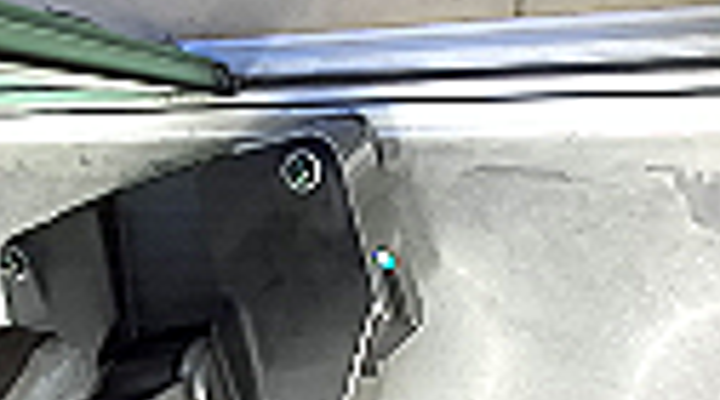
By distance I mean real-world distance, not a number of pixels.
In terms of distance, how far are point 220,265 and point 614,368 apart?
65.2cm

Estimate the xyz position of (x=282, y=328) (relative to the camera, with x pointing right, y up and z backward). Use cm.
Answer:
(-10.4, -17.5, -70.7)

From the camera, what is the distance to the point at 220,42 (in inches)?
37.53

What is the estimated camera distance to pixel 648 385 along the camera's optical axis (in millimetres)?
836

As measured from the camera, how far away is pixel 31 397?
1.925ft

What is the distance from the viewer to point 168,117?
1.005m

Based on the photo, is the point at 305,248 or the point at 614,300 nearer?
the point at 305,248

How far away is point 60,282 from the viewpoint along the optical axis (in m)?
0.824

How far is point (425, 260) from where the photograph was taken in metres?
0.908

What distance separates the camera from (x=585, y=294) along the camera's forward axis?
0.846 meters

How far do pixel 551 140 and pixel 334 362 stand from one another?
48.7cm

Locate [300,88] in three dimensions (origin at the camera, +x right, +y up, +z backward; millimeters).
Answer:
(-107, 200, -923)

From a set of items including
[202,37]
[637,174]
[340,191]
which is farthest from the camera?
[202,37]

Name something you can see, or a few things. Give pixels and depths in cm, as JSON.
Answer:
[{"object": "pale floor", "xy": [562, 294], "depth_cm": 85.6}]

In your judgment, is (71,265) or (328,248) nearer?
(328,248)

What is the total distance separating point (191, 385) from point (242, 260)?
0.557ft

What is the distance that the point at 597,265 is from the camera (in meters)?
0.836

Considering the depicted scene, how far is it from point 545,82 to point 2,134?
111.0 centimetres
